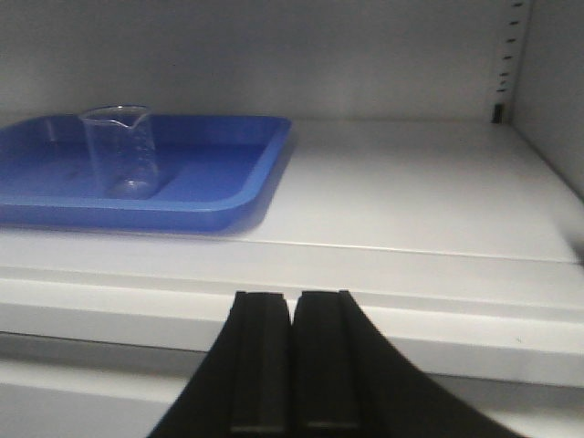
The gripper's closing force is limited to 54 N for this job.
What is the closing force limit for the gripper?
The gripper's closing force limit is 54 N.

In this picture, how far from the camera is the point at (19,386)?
12.0 inches

Estimate the true distance between the point at (225,407) and the blue tray at (220,182).
14.2 inches

What distance is the blue tray at (220,182) from the camera at?
16.8 inches

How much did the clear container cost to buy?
I can't tell what the clear container cost from a photo.

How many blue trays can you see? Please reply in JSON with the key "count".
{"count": 1}

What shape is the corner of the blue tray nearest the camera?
The corner of the blue tray is rounded.

